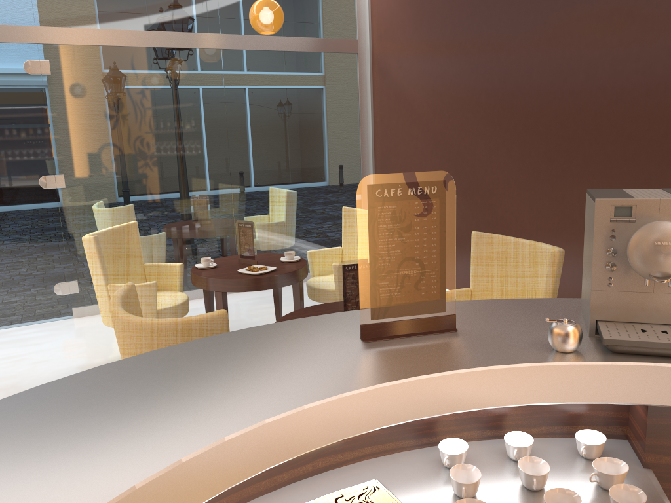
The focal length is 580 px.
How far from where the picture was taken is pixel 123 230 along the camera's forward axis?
449 centimetres

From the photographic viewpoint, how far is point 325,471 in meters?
1.39

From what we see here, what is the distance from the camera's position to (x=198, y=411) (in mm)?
1114

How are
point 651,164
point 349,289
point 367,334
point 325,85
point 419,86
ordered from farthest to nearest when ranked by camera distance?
point 325,85 → point 419,86 → point 651,164 → point 349,289 → point 367,334

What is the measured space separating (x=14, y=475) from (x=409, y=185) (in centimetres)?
100

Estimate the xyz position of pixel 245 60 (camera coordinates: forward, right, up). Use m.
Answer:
(5.89, -0.91, 1.94)

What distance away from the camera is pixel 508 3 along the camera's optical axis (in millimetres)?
4460

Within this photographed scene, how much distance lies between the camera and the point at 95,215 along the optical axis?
5.49m

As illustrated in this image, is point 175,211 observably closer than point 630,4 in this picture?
No

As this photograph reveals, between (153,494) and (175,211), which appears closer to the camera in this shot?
(153,494)

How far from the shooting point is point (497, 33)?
461 centimetres

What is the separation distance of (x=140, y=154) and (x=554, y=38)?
3768 millimetres

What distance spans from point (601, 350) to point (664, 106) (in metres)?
2.45

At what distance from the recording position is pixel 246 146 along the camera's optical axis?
6.04 m

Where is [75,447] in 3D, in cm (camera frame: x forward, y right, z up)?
(100, -45, -34)

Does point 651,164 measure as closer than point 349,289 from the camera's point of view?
No

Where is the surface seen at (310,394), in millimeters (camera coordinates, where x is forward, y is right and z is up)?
(1168, -51, -288)

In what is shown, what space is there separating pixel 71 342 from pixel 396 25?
14.1ft

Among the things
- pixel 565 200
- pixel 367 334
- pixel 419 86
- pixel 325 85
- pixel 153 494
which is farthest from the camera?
pixel 325 85

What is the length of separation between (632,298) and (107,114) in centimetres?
510

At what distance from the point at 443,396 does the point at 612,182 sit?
9.62 ft

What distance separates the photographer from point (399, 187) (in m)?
1.42

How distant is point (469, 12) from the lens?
490 cm
